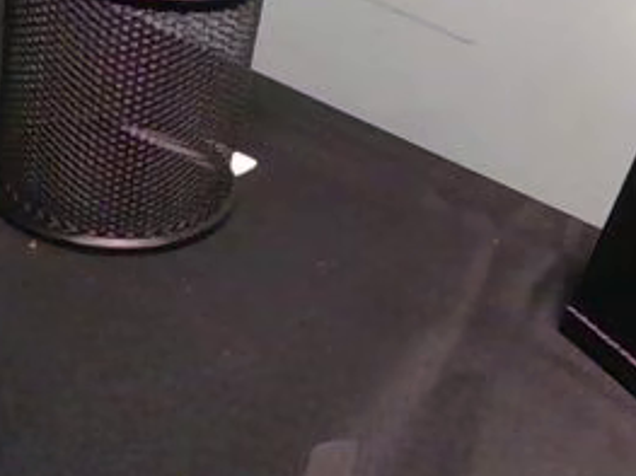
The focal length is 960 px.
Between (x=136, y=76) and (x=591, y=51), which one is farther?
(x=591, y=51)

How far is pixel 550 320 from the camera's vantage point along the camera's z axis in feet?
1.200

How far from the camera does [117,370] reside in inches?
11.82

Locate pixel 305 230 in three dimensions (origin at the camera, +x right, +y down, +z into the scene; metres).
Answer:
(-0.004, -0.003, 0.379)

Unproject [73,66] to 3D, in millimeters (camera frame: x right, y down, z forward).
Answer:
(-74, -53, 306)

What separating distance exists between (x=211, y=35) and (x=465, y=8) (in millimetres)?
429

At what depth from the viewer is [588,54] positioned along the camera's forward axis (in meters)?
0.661

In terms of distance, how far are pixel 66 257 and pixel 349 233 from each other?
0.107m

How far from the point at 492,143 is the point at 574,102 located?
78mm

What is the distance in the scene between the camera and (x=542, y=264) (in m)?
0.396

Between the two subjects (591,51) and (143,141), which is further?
(591,51)

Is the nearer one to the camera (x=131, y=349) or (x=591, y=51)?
(x=131, y=349)

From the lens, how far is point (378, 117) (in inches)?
30.62

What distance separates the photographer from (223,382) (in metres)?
0.305

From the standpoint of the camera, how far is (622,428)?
32.4cm

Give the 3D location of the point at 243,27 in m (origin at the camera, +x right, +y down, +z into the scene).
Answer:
(-0.024, -0.069, 0.315)

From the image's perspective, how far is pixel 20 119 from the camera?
1.076 feet

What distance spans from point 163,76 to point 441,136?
1.558 feet

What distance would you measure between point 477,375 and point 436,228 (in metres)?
0.088

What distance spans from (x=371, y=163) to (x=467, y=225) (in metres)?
0.056

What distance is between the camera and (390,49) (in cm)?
74.3
